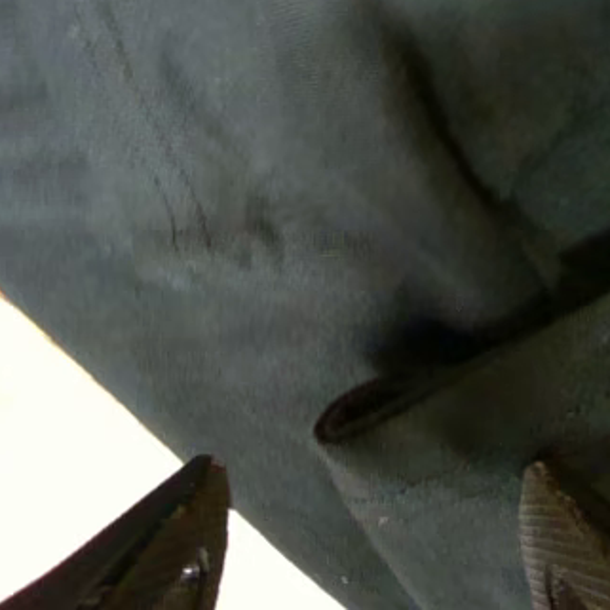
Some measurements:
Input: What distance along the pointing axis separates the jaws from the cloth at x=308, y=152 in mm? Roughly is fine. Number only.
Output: 50
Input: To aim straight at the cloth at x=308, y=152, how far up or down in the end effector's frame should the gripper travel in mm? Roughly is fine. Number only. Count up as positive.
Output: +40
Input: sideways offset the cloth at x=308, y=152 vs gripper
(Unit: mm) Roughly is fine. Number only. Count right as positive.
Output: -13
